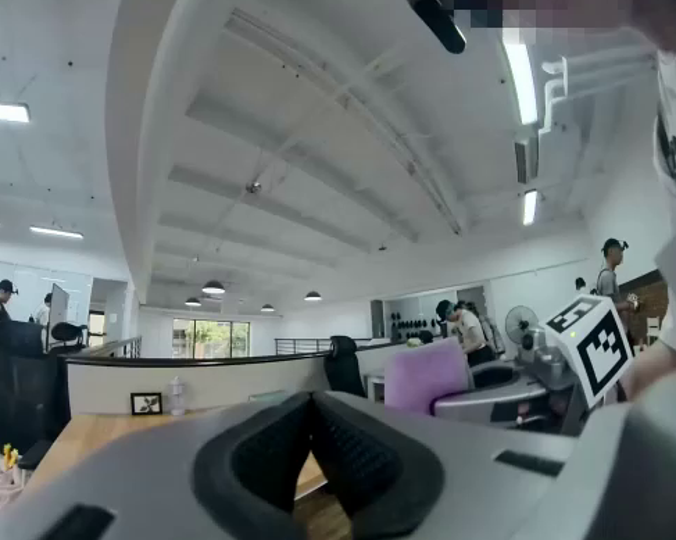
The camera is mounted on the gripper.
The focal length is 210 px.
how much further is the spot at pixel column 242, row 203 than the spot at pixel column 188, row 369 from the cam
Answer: 2.76 m
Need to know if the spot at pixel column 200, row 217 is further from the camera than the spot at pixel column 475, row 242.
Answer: No
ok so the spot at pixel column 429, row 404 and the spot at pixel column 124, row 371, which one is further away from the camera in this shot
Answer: The spot at pixel column 124, row 371
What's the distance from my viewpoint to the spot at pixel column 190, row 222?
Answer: 3.79 m
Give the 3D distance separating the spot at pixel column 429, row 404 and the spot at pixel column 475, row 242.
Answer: 5.68 m
